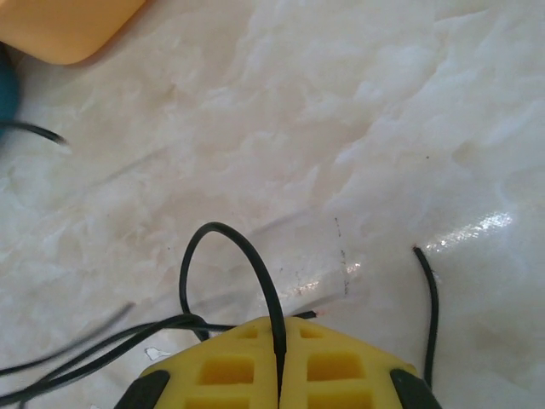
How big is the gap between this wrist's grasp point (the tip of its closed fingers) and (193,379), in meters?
0.035

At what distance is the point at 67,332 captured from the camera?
0.206 m

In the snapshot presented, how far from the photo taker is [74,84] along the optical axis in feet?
0.752

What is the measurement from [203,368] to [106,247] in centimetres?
16.4

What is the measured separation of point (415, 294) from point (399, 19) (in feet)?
0.452

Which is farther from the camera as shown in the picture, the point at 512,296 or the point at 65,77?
the point at 65,77

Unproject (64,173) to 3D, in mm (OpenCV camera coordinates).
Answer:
(-140, -23, 222)

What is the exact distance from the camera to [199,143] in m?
0.195

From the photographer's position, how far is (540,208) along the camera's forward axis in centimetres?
14.3

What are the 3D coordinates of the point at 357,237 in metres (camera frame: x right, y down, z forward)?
(0.041, 0.014, 0.164)

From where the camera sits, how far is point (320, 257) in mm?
168

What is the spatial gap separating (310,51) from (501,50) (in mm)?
92

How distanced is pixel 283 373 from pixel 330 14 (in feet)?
0.601

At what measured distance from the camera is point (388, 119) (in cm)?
16.6

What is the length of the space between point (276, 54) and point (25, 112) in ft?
0.619

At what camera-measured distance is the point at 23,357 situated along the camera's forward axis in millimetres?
214

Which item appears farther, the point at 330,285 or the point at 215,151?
the point at 215,151

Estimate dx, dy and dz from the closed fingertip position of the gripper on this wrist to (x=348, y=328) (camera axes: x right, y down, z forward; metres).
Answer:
(0.036, 0.022, 0.067)

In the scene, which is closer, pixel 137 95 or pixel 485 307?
pixel 485 307

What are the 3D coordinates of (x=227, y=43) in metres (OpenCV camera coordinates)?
(-0.027, -0.098, 0.198)

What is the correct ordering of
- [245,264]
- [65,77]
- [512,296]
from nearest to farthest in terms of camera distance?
[512,296], [245,264], [65,77]

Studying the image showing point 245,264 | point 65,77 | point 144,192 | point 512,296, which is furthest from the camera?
point 65,77

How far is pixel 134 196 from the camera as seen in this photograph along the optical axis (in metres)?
0.204

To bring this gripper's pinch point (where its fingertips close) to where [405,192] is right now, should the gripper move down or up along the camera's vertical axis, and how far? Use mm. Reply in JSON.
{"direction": "up", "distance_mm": 43}

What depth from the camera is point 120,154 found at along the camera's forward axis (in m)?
0.211

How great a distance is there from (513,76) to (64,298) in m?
0.276

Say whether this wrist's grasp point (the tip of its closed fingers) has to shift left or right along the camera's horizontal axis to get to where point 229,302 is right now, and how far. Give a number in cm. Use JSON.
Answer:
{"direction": "left", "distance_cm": 2.4}
